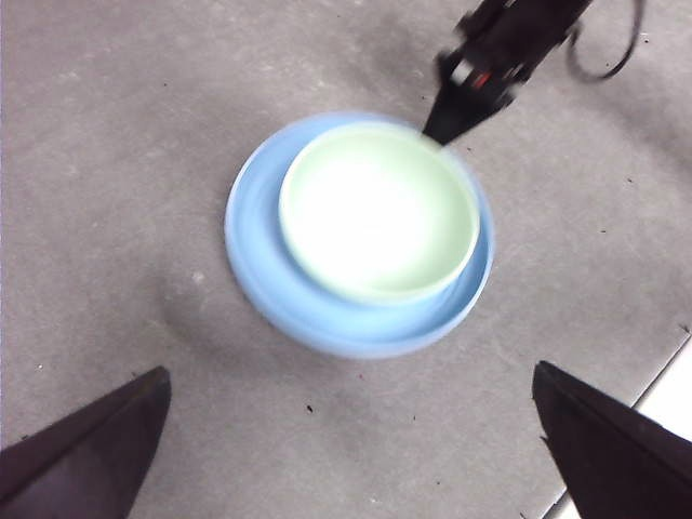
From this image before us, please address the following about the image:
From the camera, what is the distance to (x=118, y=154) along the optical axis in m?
0.445

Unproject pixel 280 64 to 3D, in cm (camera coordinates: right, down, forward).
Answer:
(-8.0, -21.3, 53.5)

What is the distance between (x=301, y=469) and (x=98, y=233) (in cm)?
24.7

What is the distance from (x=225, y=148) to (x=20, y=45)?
25.4 cm

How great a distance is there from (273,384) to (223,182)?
19.3cm

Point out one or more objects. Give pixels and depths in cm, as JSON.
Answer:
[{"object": "bowl", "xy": [378, 211], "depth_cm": 36.5}]

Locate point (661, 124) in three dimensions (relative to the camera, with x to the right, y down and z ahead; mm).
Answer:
(344, -152, 552)

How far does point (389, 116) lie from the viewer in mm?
511

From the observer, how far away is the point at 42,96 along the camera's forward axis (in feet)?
1.546

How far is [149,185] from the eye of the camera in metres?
0.432

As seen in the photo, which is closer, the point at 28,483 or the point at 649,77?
the point at 28,483

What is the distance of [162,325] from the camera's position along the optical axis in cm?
36.5

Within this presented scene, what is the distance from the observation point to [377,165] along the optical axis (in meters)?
0.369

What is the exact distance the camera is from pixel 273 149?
374mm

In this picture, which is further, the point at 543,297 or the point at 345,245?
the point at 543,297

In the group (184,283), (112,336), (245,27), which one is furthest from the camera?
(245,27)

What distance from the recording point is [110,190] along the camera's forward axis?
1.389 feet

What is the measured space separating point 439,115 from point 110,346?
30.6cm
